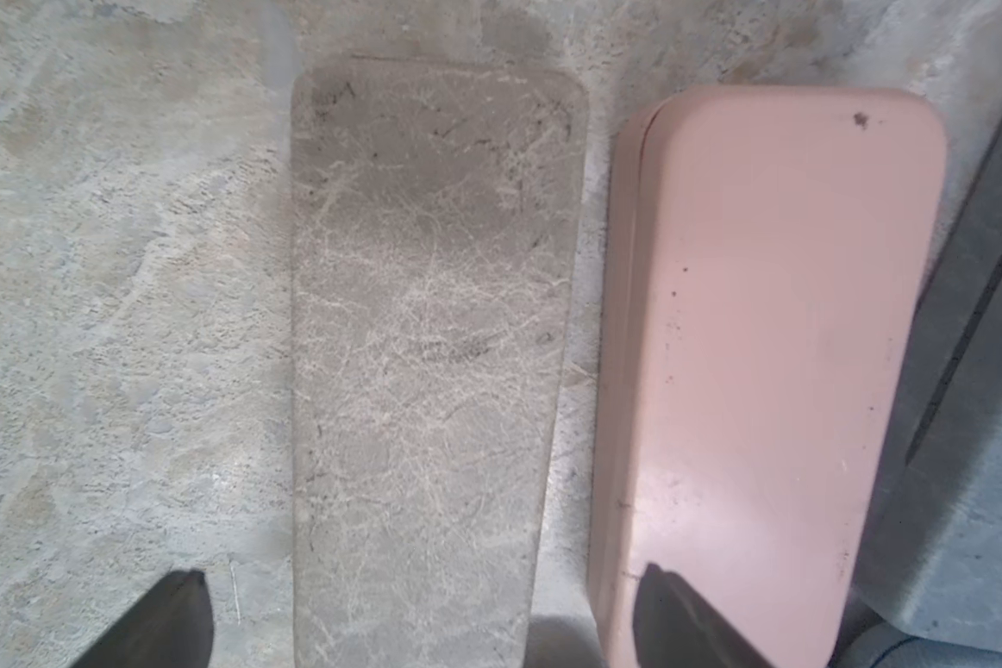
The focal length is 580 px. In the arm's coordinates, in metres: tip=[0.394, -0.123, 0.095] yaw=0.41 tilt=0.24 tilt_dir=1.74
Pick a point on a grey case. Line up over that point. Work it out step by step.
Grey case: at (428, 383)
Where the gripper would land: (413, 435)
Error right in the picture ≈ 0.003 m
Error up in the picture ≈ 0.013 m
Picture right, in the arm's axes = (cos(yaw), sin(yaw)) = (cos(0.41), sin(0.41)) = (0.917, 0.399)
Picture up, in the arm's axes = (-sin(yaw), cos(yaw)) = (-0.399, 0.917)
Move = error right × picture right + error up × picture up = 0.003 × (0.917, 0.399) + 0.013 × (-0.399, 0.917) = (-0.002, 0.013) m
Target = tip + move = (0.394, -0.123) + (-0.002, 0.013) = (0.392, -0.110) m
Length of the move = √((-0.002)² + 0.013²) = 0.013 m
Lined up before the move (within 0.02 m)? 0.013 < 0.02, so yes
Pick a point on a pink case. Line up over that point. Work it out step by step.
Pink case: at (760, 366)
Where the gripper would land: (413, 435)
Error right in the picture ≈ 0.081 m
Error up in the picture ≈ 0.018 m
Picture right, in the arm's axes = (cos(yaw), sin(yaw)) = (cos(0.41), sin(0.41)) = (0.917, 0.399)
Picture up, in the arm's axes = (-sin(yaw), cos(yaw)) = (-0.399, 0.917)
Move = error right × picture right + error up × picture up = 0.081 × (0.917, 0.399) + 0.018 × (-0.399, 0.917) = (0.067, 0.049) m
Target = tip + move = (0.394, -0.123) + (0.067, 0.049) = (0.461, -0.074) m
Length of the move = √(0.067² + 0.049²) = 0.083 m
Lined up before the move (within 0.02 m)? 0.083 ≥ 0.02, so no
